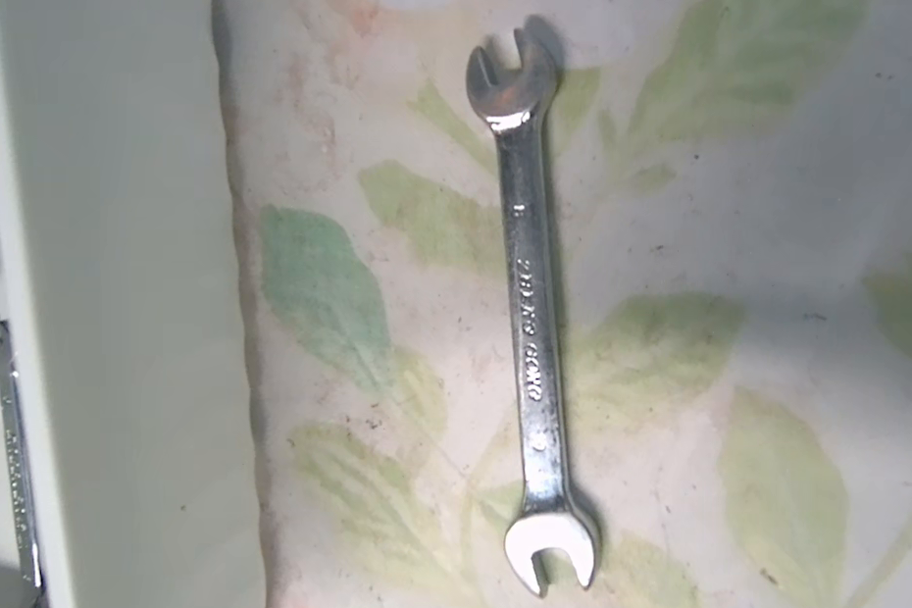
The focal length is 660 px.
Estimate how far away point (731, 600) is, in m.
0.153
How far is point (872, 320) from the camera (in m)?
0.137
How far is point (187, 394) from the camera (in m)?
0.149
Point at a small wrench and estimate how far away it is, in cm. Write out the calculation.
Position in the image: (510, 102)
Edge pixels: (511, 74), (551, 548)
Apparent size = sqrt((551 - 511)**2 + (548 - 74)**2) = 476 px
Real size ~ 10.5 cm
Depth = focal length * real size / apparent size = 660 * 10.5 / 476 = 14.6 cm
